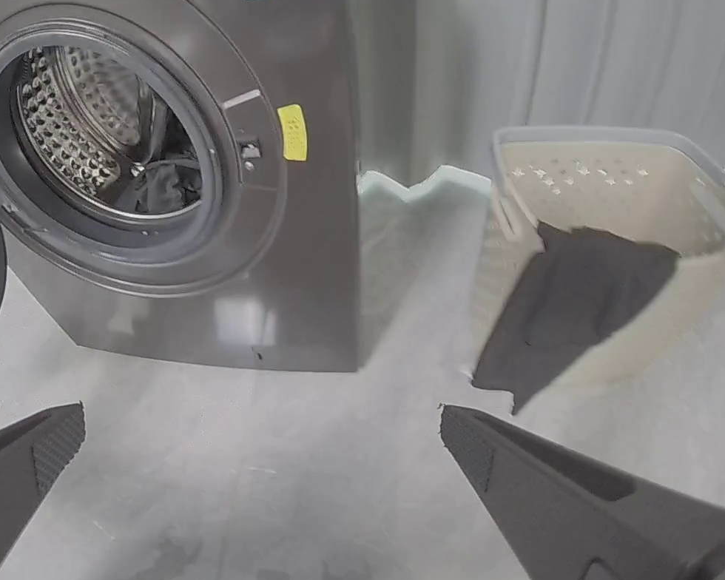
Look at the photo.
Along the viewing axis, pixel <559, 20> lies beyond pixel <154, 215> by 0.22 meters.
From where the picture was taken, pixel <373, 183> is about 1.05 meters away.
From the viewpoint of this photo, pixel <602, 206> is 0.67 meters away.
The distance of pixel <154, 215> from pixel <559, 20> is about 0.94 meters.
distance from pixel <373, 183> to pixel <310, 422> is roughly 0.66 meters
